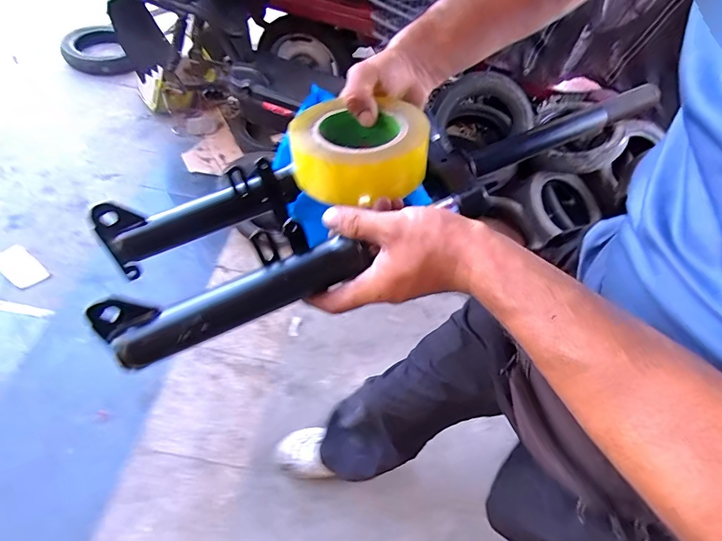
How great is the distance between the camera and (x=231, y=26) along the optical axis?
1438 millimetres

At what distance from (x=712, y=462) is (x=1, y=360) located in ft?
4.94

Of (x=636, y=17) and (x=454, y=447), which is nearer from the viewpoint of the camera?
(x=454, y=447)

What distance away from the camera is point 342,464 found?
1013mm

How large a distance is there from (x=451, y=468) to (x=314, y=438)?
0.38 meters

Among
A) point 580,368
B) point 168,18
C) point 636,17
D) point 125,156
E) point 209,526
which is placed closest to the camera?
point 580,368

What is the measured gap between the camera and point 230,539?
995mm

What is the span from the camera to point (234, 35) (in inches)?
57.92

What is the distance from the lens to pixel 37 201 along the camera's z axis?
141.2cm

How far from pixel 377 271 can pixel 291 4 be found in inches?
64.39

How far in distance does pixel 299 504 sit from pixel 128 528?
40.3 centimetres

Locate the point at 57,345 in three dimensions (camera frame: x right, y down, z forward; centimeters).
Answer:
(-87.2, 21.7, 118.3)

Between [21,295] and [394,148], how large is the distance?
55.28 inches

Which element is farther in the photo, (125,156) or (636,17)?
(636,17)

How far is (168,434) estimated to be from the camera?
1112 mm

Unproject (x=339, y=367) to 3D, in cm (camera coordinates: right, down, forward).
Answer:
(-6.7, 30.1, 127.3)

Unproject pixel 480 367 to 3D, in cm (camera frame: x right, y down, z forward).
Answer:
(16.7, 13.6, 57.5)

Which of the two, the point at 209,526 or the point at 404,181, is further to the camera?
the point at 209,526

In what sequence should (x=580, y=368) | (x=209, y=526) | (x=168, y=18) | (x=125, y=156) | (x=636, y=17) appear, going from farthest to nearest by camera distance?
(x=168, y=18) > (x=636, y=17) > (x=125, y=156) > (x=209, y=526) > (x=580, y=368)

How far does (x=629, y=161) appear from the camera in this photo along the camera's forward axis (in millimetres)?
1668

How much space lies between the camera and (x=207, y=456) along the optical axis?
1092mm

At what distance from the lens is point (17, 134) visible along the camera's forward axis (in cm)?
156.4

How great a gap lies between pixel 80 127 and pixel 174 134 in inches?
14.54
